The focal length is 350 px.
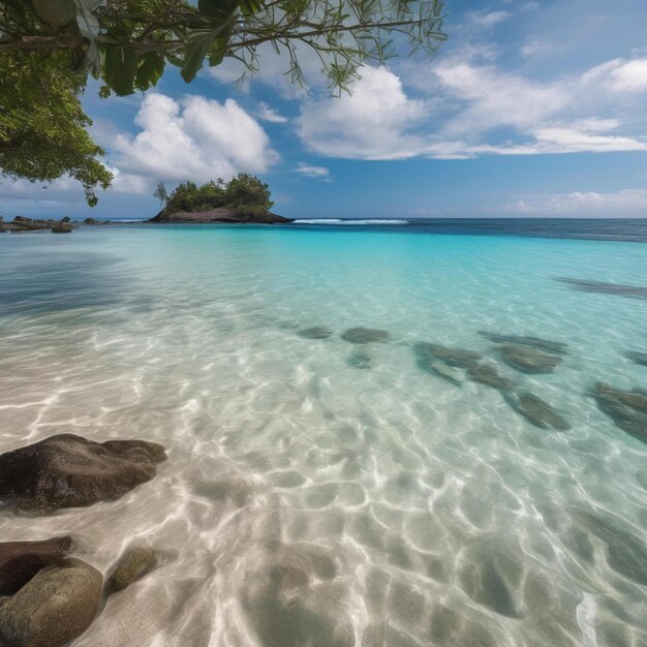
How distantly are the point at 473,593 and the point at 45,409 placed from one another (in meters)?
5.39

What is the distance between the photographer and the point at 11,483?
316cm

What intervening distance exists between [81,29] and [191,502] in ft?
11.6

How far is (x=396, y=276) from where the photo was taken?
17.0 metres

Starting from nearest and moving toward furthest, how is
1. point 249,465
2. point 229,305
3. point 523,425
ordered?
point 249,465 → point 523,425 → point 229,305

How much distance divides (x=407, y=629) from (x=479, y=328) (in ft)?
25.2

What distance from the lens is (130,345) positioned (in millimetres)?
7250

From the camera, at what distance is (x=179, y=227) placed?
227 feet

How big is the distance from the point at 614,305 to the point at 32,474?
47.4ft

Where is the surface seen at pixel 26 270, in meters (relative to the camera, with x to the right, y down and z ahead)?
(-13.95, -2.50, 16.50)

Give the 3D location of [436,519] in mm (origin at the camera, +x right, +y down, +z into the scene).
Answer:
(1041, 1802, 3232)

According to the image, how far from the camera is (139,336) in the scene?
25.7 feet

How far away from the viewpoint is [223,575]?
257 cm

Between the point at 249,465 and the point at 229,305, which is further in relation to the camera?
the point at 229,305

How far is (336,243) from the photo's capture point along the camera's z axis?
37.7m

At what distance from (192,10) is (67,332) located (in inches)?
288

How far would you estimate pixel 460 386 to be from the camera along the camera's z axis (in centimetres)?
587

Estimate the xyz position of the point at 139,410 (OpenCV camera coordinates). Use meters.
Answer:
(-2.54, 1.20, 4.84)

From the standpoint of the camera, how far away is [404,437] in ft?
14.7

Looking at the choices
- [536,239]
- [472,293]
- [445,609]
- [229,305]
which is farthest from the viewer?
[536,239]

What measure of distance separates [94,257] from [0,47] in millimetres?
22702

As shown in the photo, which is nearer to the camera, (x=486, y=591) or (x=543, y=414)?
(x=486, y=591)

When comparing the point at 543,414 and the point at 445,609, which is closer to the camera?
the point at 445,609
